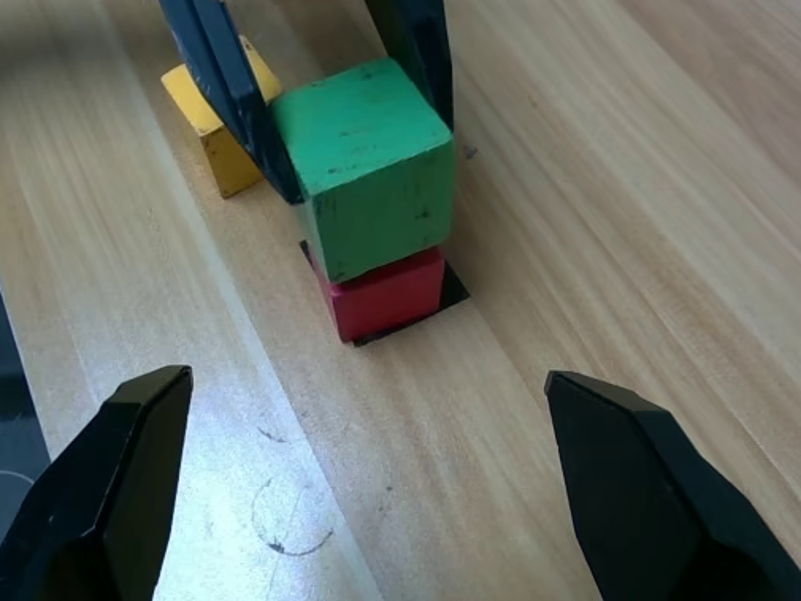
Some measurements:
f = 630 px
Q1. Going by the image alone, is the red block at 397,292 on the right or the left of the yellow block at 235,170?
A1. right

Q2. Which horizontal direction in the frame leads the green block at 373,153 to the yellow block at 235,170?
A2. left

Q3. is a 1 inch opening between the fingers wide enough for the green block at 373,153? Reply YES or NO.
A3. NO

Q4. In image coordinates, must the yellow block at 235,170 move up or down to reach the red block at 397,292?
A4. down

Q5. depth check: moving the yellow block at 235,170 to the green block at 373,153, does it go closer to the camera or farther from it?
A5. closer

Q6. Direction in the image for moving the red block at 397,292 to the green block at 373,153? Answer up or down.
A6. up

